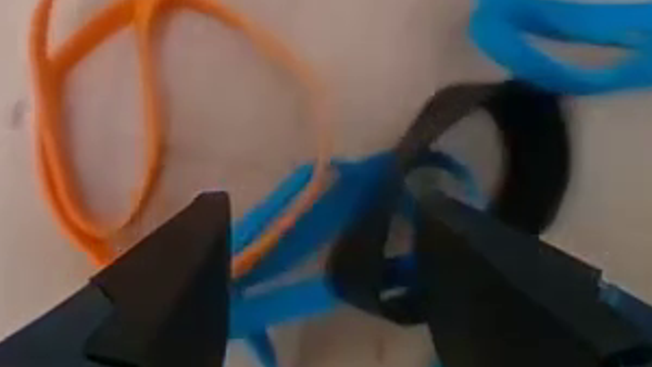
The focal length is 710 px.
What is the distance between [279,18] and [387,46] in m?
0.022

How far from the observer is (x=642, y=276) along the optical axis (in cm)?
14.6

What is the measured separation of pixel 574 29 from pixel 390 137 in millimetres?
42

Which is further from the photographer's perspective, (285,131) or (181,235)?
(285,131)

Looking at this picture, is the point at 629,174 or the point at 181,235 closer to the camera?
the point at 181,235

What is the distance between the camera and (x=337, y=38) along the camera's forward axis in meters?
0.137

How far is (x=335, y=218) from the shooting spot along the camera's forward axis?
5.27 inches

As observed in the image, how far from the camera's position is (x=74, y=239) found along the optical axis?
0.129 metres

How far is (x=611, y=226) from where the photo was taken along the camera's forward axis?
144mm

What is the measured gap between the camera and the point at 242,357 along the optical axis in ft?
0.452

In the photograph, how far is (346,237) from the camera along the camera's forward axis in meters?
0.132

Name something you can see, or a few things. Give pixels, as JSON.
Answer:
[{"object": "black band", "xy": [479, 168]}, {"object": "orange band", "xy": [135, 59]}]

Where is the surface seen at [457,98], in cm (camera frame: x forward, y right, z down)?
(13.6, 2.5, -1.6)

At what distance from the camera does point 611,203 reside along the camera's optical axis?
14.4 centimetres

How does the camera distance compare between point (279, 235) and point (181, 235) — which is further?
point (279, 235)

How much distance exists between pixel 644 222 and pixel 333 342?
6.5 centimetres

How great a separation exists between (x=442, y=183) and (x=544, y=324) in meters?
0.063

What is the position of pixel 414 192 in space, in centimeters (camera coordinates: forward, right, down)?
(12.5, 1.5, 0.1)
